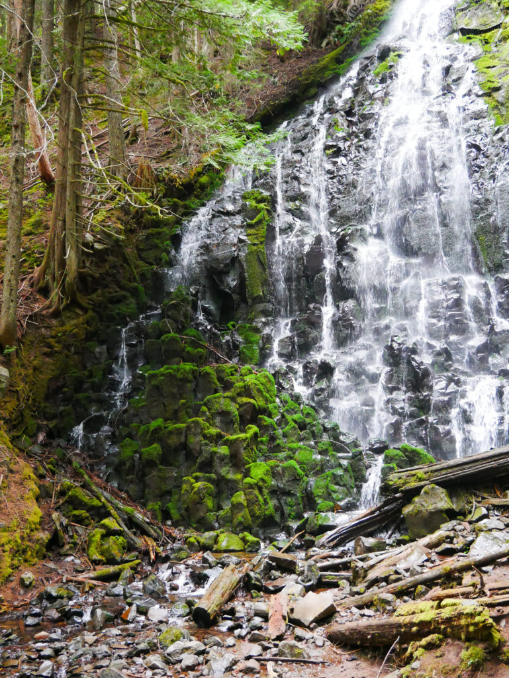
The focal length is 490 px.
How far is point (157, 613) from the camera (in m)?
4.81
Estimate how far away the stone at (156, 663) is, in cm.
370.5
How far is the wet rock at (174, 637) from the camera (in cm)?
418.0
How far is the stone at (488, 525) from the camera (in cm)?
502.3
